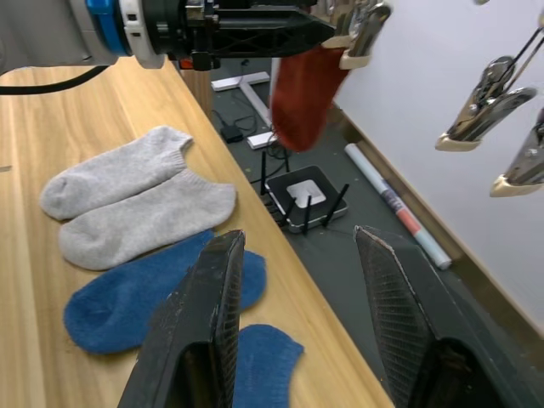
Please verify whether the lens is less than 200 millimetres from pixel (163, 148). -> No
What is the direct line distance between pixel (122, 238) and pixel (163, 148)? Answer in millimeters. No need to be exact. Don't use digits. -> One hundred forty-three millimetres
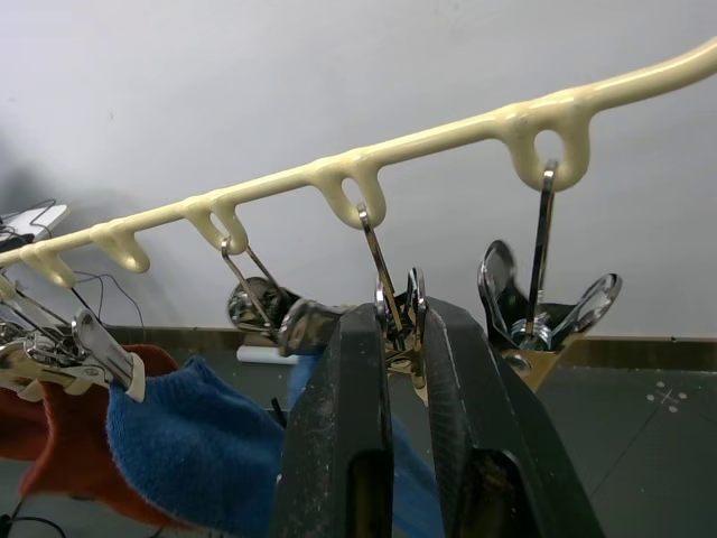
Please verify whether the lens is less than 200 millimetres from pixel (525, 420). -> Yes
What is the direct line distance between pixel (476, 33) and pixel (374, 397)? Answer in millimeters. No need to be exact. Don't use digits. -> Seven hundred forty-two millimetres
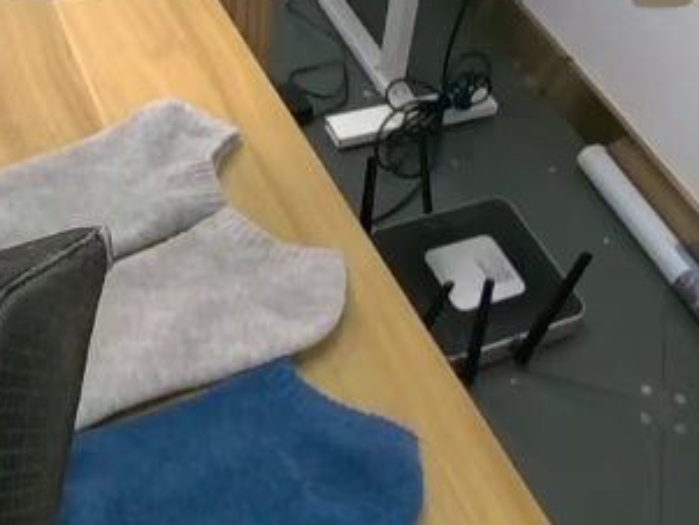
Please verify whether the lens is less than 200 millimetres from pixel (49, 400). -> Yes
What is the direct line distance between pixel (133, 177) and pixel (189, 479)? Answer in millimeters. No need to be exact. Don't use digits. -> One hundred seventy-two millimetres
